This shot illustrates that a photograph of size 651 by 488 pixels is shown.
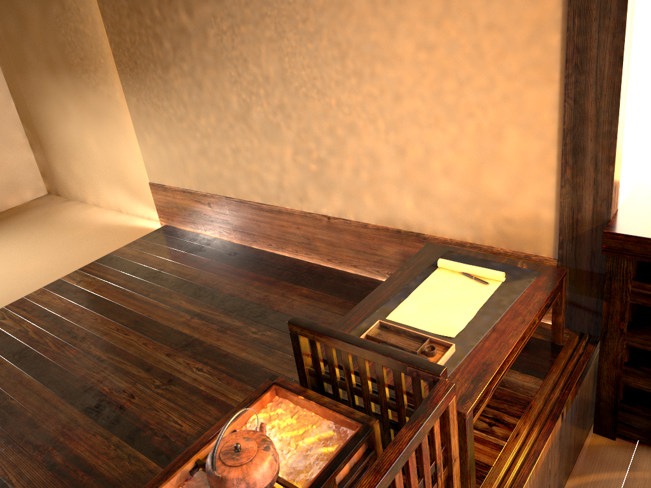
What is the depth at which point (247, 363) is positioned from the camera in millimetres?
2463

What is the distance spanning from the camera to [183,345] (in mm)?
2654

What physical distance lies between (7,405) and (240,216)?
62.1 inches

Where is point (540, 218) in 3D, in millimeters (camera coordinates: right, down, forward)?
(862, -38, 2259)

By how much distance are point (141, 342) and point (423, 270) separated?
141 cm

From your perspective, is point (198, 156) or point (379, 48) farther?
point (198, 156)

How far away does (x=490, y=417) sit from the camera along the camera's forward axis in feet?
6.54

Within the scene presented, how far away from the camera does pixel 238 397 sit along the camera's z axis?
227cm

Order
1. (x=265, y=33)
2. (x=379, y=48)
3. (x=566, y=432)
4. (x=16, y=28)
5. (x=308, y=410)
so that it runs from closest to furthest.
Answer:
(x=308, y=410) < (x=566, y=432) < (x=379, y=48) < (x=265, y=33) < (x=16, y=28)

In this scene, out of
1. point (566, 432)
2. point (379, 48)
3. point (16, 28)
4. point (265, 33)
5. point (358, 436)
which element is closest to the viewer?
point (358, 436)

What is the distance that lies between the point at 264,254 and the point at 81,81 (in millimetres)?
1975

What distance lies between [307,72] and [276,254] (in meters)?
1.15

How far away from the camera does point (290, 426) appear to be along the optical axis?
5.72ft

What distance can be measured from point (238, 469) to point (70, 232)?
3.37 m

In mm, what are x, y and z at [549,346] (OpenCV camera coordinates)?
(909, 483, 2287)

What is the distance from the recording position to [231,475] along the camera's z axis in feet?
4.74

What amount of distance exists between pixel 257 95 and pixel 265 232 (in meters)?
0.84

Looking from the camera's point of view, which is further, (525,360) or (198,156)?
(198,156)

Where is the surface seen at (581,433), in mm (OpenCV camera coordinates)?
(1040, 835, 2290)

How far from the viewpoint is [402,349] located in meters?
1.84

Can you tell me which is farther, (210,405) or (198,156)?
(198,156)

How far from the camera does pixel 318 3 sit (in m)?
2.48

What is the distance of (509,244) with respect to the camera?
2395mm
